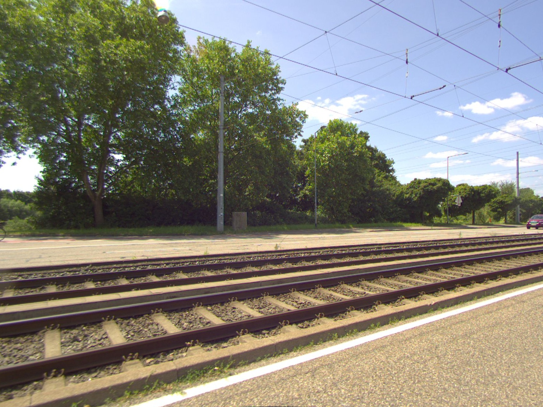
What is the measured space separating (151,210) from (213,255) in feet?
76.1

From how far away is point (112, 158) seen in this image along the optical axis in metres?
33.2

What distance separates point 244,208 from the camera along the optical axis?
2889 centimetres

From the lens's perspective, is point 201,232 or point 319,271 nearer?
point 319,271

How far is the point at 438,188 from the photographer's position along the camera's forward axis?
127 feet

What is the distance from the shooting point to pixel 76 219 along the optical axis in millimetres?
26413

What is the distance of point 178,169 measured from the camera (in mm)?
27727

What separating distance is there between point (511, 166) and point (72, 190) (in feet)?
205

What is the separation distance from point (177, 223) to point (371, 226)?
1833 cm

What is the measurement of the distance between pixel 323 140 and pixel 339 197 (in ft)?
19.1

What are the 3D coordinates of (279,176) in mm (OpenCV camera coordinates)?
(816, -2556, 32502)

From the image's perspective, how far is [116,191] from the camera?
1277 inches

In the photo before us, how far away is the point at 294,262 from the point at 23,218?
2639cm

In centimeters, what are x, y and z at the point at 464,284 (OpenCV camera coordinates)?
(432, 174, 742)

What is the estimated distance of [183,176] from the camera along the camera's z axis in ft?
104

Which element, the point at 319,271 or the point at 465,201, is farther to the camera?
the point at 465,201

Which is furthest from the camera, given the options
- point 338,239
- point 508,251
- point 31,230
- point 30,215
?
point 30,215

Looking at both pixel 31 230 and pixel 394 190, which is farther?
pixel 394 190

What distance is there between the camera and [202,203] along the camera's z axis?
31156mm

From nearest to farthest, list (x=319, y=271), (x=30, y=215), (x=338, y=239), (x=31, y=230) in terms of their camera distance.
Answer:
(x=319, y=271) → (x=338, y=239) → (x=31, y=230) → (x=30, y=215)

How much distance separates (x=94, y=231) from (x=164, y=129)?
892cm

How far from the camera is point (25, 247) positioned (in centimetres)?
1405

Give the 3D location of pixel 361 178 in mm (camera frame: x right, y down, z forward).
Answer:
(9397, -2534, 34659)
